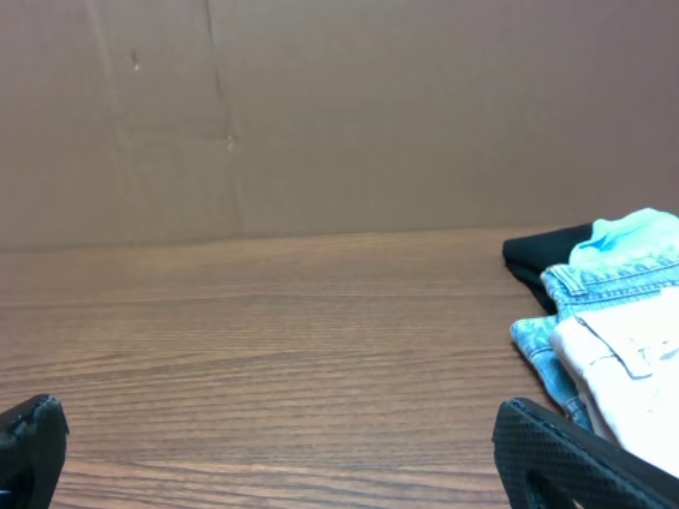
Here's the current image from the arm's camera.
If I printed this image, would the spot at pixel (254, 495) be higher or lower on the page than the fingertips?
Lower
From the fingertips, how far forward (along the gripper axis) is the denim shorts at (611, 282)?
25.3 centimeters
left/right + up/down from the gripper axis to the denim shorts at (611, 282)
Right: 26.6 centimeters and down: 10.2 centimeters
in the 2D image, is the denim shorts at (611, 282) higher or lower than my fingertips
Higher
